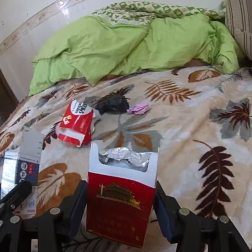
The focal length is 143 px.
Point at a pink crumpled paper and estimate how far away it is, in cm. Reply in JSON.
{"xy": [139, 108], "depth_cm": 30.4}
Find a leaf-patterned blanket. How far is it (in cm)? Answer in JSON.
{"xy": [202, 136], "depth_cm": 22.3}
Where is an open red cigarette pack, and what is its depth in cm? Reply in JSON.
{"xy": [121, 194], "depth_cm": 10.1}
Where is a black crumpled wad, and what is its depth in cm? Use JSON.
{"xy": [114, 105], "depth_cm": 31.5}
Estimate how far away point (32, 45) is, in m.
0.722
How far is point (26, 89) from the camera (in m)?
1.019
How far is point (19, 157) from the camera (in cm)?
13.8
